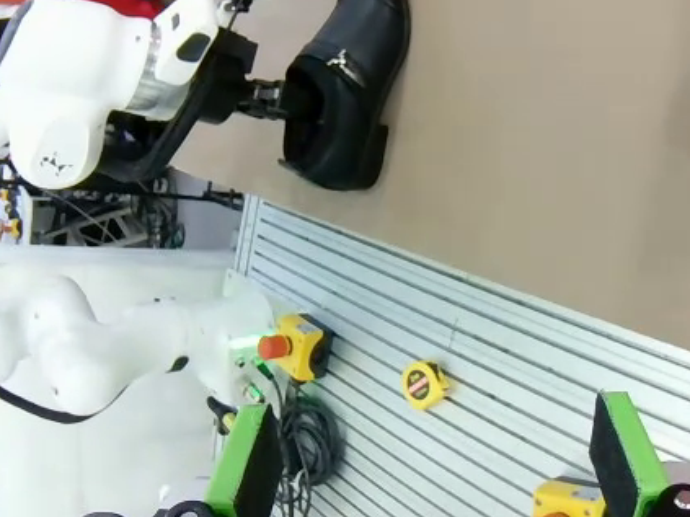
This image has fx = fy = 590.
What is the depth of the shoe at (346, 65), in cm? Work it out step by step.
Physical size ≈ 10.3 cm
Endpoints: (298, 55), (395, 77)
Size in pixels = √((395 − 298)² + (77 − 55)²) = 99 px
Depth = focal length × physical size / size in pixels = 590 × 10.3 / 99 = 61.4 cm
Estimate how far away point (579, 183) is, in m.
0.475
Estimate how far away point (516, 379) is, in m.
0.672
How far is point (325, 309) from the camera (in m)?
0.900
